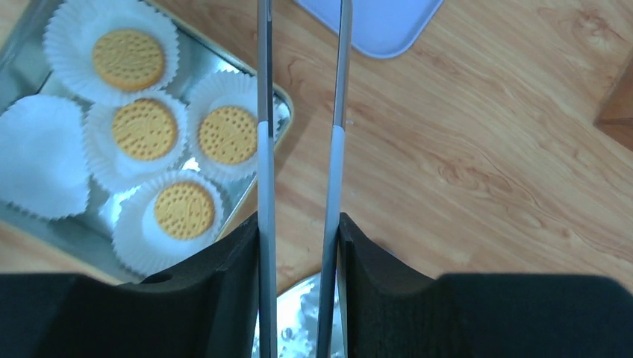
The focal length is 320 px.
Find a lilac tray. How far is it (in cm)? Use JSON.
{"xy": [390, 22], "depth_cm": 28.1}
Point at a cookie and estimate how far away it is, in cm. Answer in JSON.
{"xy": [128, 56], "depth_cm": 24.1}
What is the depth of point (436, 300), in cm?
3.7
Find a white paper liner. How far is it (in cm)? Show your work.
Location: (45, 175)
Edge pixels: (44, 95), (44, 218)
Size in pixels = 218 - 95 = 123 px
True size ~ 9.5 cm
Distance from the camera = focal length * true size / size in pixels = 320 * 9.5 / 123 = 24.7 cm
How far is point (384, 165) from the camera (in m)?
0.300
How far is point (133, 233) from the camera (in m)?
0.269
